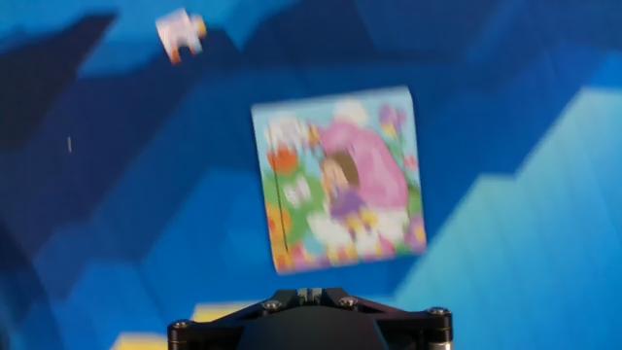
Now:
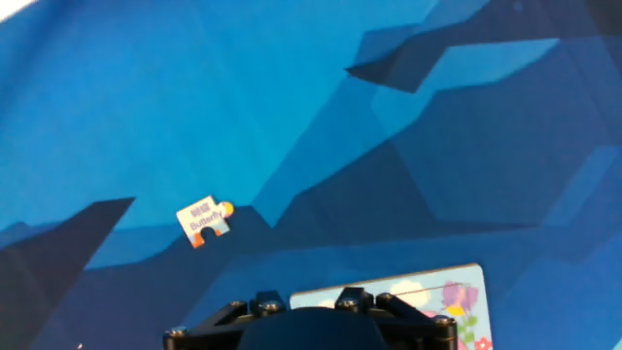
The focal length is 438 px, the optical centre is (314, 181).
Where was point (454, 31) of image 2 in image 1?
out of view
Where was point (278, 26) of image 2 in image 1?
out of view
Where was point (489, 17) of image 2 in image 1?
out of view
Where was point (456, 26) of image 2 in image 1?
out of view
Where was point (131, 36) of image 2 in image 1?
out of view
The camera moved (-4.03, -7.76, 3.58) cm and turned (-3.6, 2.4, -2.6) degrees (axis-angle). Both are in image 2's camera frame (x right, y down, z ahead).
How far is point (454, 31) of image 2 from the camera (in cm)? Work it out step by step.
Match in image 1: out of view, so can't triangulate
Depth by eye ≈ 33.4 cm
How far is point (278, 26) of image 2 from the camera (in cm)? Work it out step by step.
Match in image 1: out of view, so can't triangulate
Depth by eye ≈ 31.8 cm
